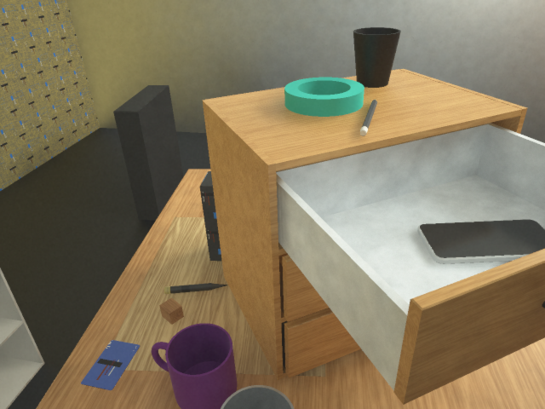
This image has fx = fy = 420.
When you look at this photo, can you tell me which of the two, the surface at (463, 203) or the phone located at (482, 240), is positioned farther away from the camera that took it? the surface at (463, 203)
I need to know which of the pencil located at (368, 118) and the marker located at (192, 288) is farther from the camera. the marker
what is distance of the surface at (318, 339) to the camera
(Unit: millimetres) ~606 millimetres
